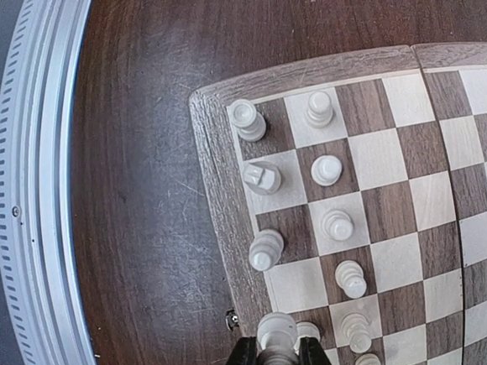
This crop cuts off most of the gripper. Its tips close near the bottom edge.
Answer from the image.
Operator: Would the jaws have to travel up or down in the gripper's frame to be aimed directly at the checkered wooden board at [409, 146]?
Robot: up
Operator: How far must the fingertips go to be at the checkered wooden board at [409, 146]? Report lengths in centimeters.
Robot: 12.8
